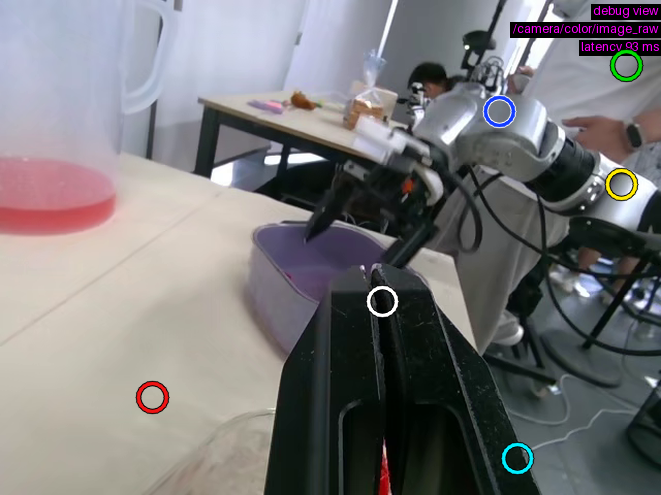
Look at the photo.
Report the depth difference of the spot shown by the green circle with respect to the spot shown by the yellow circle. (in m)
The spot shown by the green circle is farther by 0.528 meters.
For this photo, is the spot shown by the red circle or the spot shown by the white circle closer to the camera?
Closer: the spot shown by the white circle
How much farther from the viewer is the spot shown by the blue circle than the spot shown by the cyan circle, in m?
Around 0.289 meters, I think.
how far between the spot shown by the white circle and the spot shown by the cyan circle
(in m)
Looks like 0.032 meters.
